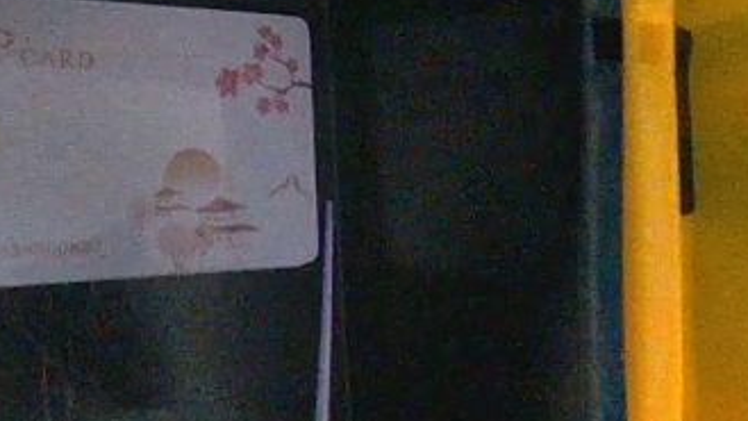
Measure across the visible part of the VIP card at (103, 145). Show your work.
Real size ≈ 5.4 cm
Endpoints: (99, 0), (108, 278)
Size in pixels = √((108 - 99)² + (278 - 0)²) = 278 px
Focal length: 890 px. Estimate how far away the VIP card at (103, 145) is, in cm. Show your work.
Depth = focal length × real size / size in pixels = 890 × 5.4 / 278 = 17.3 cm
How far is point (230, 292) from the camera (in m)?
0.191
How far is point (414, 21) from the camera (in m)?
0.173
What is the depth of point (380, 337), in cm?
19.6
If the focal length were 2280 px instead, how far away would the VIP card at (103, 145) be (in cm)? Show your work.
Depth = focal length × real size / size in pixels = 2280 × 5.4 / 278 = 44.3 cm
